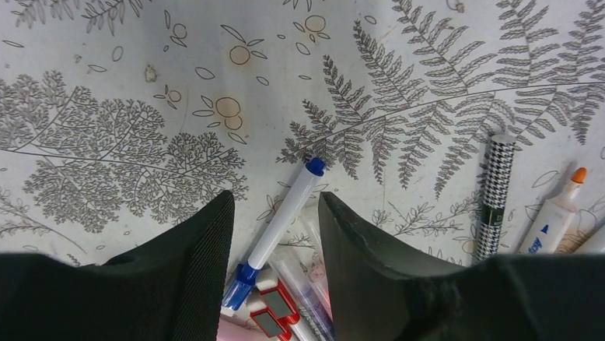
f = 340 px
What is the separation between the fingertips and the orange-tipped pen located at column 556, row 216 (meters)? I estimate 0.136 m.
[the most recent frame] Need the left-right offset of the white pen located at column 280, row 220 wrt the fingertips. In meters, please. Close to 0.002 m to the right.
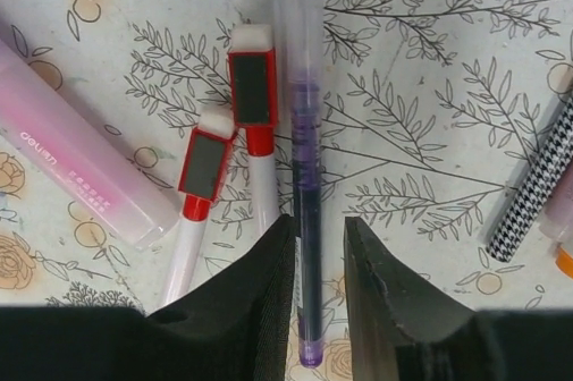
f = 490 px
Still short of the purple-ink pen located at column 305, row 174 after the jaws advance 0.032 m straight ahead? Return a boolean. false
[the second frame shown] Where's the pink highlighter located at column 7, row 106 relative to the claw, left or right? That's left.
